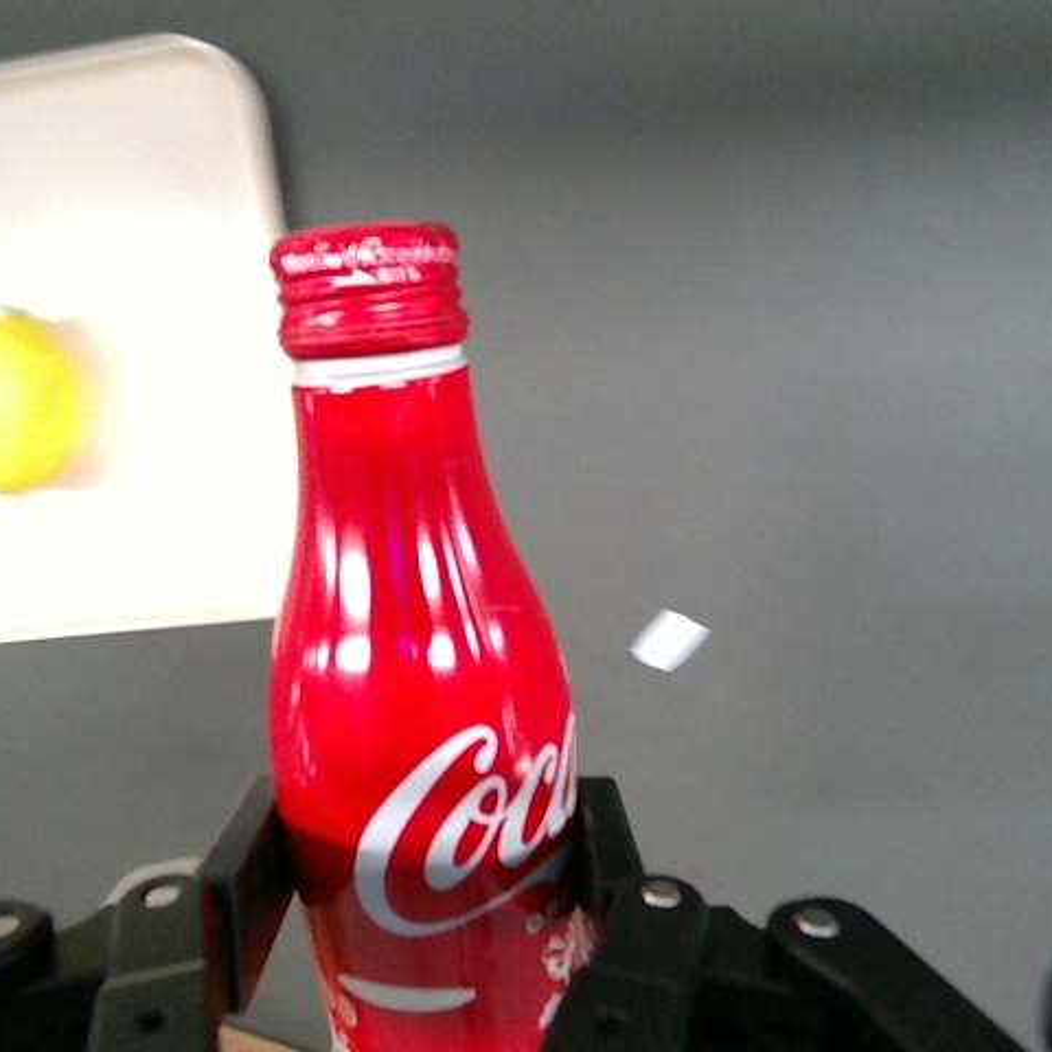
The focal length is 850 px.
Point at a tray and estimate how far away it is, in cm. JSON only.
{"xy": [88, 187], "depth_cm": 39.1}
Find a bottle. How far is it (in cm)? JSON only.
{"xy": [419, 711], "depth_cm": 11.9}
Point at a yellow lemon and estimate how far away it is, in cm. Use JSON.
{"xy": [20, 393], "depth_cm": 36.7}
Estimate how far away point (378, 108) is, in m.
0.37
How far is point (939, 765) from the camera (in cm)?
40.1
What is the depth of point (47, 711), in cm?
44.4
